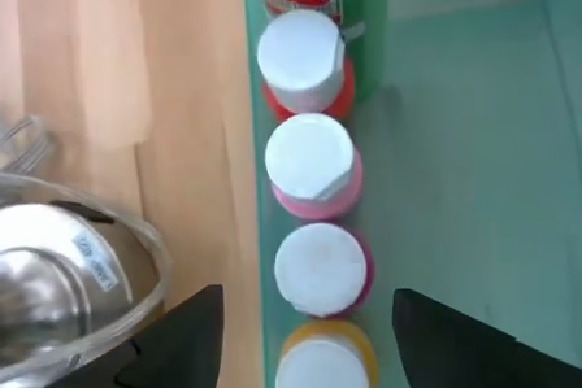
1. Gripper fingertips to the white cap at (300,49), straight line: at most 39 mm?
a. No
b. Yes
a. No
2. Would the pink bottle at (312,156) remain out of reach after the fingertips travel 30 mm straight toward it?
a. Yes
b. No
a. Yes
